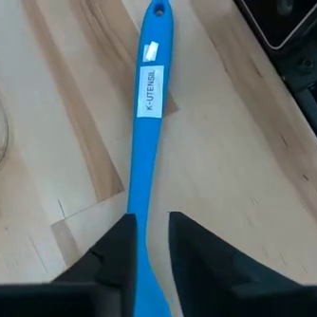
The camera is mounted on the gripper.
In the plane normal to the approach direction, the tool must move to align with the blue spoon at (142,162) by 0.3 centimeters left and 1.0 centimeters up.
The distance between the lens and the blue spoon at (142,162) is 14.7 centimeters.
